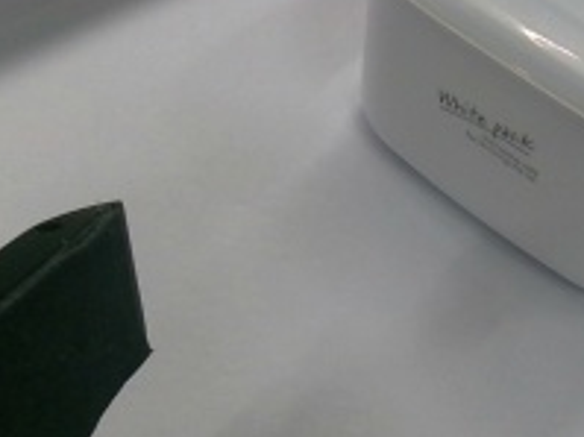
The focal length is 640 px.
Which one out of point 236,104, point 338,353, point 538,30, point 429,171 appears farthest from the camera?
point 236,104

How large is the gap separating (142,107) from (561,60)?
0.386 feet

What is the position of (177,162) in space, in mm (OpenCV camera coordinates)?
(-30, -15, 179)

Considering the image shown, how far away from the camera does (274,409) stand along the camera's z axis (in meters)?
0.139

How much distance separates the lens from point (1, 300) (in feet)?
0.237

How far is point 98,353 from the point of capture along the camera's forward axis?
0.088 m

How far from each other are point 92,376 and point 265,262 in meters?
0.077

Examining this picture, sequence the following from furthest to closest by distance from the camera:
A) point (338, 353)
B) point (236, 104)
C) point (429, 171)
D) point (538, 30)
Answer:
point (236, 104), point (429, 171), point (338, 353), point (538, 30)

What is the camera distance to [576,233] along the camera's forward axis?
14.4 cm

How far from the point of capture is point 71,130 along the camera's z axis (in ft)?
0.606

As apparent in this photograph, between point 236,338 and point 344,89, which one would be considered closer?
point 236,338

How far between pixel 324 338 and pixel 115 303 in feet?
0.217

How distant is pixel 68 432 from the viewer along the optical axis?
0.266 feet

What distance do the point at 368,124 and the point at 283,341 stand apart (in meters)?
0.072

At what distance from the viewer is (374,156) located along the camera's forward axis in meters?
0.180

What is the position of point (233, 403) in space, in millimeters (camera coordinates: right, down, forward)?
(-12, 40, 140)

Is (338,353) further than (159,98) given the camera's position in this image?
No

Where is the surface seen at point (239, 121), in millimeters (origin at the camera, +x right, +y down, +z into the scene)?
(-14, -27, 187)

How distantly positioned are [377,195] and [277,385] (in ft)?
0.194

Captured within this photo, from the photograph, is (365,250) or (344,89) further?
(344,89)

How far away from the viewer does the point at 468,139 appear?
0.498ft

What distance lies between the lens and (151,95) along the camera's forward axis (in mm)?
193

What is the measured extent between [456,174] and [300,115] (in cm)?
5.1
